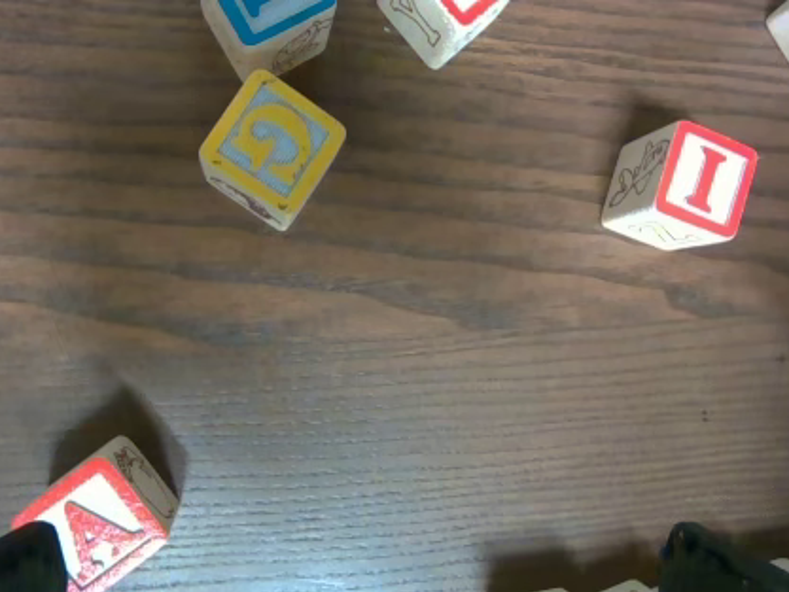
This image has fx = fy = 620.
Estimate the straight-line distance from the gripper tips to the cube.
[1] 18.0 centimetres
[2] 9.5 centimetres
2

